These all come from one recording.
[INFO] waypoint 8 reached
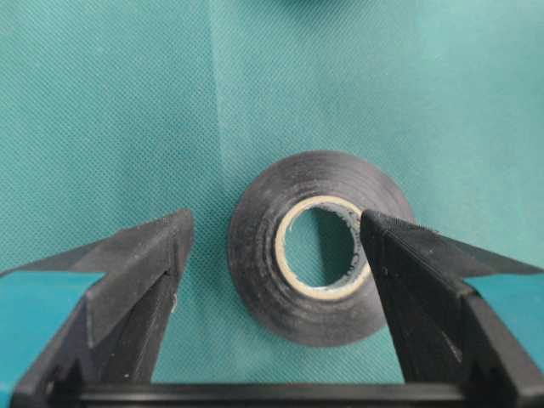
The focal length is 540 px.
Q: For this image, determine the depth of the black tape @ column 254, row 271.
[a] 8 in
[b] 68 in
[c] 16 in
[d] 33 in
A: [a]
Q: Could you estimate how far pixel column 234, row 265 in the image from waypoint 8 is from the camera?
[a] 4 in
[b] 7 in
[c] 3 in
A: [b]
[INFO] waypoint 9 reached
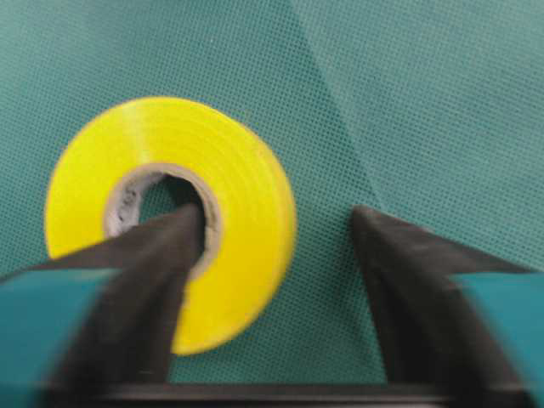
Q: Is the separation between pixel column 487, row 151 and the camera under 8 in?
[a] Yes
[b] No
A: [a]
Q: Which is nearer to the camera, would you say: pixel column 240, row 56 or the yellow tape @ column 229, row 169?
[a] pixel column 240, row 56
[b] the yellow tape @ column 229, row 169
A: [b]
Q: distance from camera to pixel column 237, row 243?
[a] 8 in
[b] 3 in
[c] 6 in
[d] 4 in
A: [c]
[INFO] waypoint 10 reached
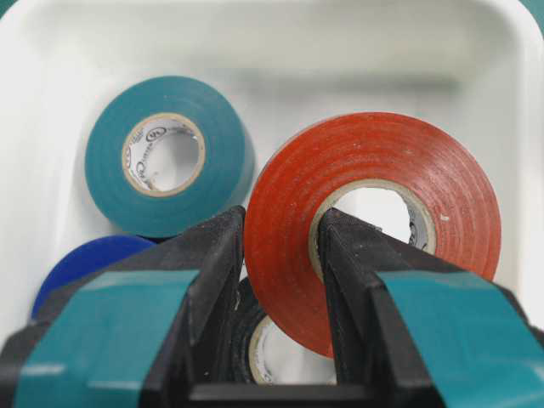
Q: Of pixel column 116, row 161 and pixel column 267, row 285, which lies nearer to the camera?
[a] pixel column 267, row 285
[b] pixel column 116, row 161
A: [a]
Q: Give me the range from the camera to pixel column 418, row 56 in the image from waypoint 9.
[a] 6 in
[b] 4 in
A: [a]
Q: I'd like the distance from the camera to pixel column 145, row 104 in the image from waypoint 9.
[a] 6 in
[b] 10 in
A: [a]
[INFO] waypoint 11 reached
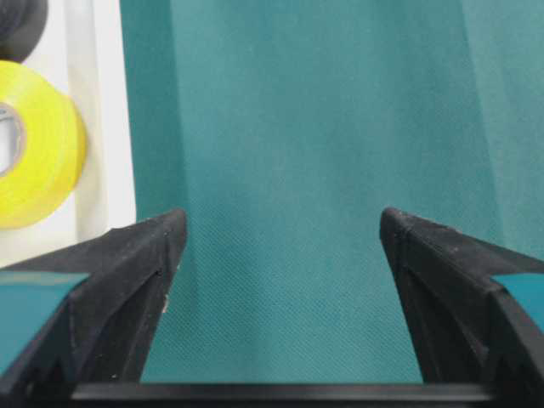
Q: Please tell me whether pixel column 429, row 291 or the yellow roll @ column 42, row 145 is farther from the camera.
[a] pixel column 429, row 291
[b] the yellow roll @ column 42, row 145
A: [b]
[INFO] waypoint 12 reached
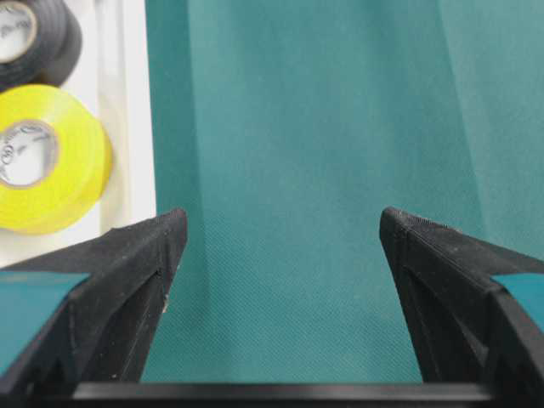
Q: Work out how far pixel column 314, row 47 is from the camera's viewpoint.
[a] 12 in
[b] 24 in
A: [a]
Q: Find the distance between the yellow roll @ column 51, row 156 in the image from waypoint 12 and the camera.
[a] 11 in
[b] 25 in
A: [a]
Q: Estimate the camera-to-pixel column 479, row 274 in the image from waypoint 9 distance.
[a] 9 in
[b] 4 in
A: [b]
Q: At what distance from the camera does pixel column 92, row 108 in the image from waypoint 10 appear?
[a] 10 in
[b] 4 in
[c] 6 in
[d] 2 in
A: [a]
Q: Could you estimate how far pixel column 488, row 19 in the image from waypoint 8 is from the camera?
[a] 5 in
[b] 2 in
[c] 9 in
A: [c]
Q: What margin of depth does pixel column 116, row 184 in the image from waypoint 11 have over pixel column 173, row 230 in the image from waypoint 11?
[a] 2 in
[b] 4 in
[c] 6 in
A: [a]
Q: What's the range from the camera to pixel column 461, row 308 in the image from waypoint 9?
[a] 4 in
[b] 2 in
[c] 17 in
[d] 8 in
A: [a]
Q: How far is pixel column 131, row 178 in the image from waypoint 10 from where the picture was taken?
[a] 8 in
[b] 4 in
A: [a]
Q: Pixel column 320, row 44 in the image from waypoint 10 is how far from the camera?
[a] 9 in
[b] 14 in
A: [a]
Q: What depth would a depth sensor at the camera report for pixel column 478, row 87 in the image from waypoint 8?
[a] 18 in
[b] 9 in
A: [b]
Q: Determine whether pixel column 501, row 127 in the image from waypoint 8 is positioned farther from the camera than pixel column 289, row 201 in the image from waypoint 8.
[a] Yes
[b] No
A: [a]
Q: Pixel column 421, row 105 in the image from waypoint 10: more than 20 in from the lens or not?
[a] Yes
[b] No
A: [b]
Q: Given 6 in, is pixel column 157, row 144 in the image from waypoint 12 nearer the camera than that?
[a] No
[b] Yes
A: [a]
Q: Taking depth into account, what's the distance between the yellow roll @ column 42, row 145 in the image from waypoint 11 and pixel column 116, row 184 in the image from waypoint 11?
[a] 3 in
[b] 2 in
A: [b]
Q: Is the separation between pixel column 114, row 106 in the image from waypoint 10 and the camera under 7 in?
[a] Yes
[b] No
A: [b]
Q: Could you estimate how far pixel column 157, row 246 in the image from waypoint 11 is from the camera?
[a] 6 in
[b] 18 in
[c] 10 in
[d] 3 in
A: [a]
